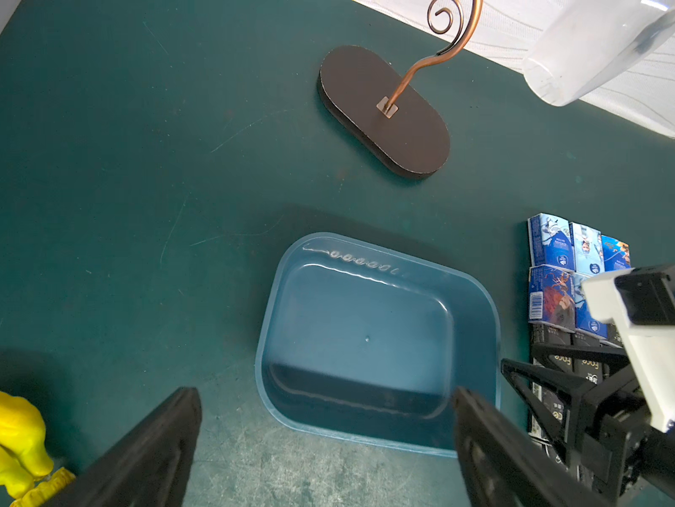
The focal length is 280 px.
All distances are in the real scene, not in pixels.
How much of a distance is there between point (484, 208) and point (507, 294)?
11.7 cm

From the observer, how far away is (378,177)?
38.3 cm

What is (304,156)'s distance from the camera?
362mm

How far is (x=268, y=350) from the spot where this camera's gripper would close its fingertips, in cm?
22.0

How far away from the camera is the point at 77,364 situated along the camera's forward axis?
0.831ft

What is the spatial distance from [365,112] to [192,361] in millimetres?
348

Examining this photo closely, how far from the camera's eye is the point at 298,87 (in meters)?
0.382

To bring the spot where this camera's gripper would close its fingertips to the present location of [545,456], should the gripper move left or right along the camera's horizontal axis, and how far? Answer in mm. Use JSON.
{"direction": "right", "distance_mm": 53}

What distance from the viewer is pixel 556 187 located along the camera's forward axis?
1.544 ft

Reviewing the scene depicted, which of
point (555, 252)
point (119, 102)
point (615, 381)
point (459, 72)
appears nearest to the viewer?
point (615, 381)

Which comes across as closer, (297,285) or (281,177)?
(297,285)

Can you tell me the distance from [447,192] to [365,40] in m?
0.254

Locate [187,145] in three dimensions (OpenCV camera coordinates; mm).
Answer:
(-176, -119, 325)

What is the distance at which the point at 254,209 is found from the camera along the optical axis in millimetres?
329

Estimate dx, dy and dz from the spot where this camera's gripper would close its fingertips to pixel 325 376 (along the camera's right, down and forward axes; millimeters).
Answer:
(-10, 76, 212)

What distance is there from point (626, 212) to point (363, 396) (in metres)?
0.545

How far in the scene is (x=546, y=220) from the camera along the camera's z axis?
1.379 ft

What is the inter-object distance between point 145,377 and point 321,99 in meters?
0.368

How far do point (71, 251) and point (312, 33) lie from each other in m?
0.401

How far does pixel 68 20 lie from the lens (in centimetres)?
31.8

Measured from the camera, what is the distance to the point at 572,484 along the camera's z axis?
64 millimetres

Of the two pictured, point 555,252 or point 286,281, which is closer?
point 286,281

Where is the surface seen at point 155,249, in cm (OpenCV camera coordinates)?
(-19.2, -0.4, 29.2)

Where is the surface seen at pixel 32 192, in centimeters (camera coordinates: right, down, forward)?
(-30.8, -5.8, 27.2)

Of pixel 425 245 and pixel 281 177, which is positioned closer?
pixel 281 177

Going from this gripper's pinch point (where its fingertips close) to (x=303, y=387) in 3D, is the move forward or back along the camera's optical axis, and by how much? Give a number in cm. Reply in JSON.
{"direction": "forward", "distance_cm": 20.4}

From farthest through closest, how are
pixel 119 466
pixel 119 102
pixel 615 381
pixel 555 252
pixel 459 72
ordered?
1. pixel 459 72
2. pixel 555 252
3. pixel 119 102
4. pixel 615 381
5. pixel 119 466
